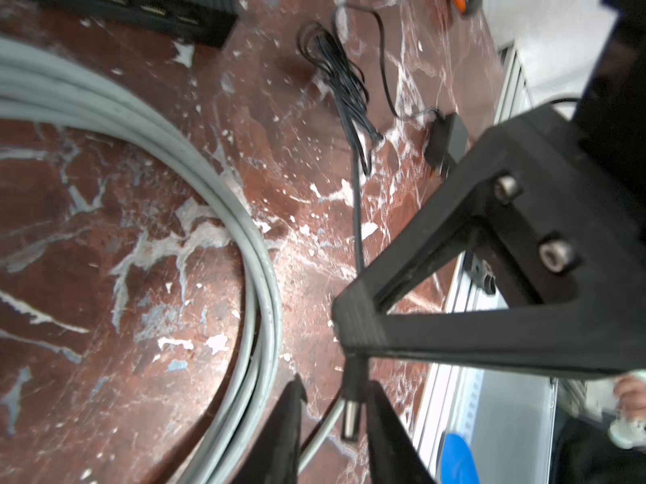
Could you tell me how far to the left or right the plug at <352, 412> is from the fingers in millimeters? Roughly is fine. 6 mm right.
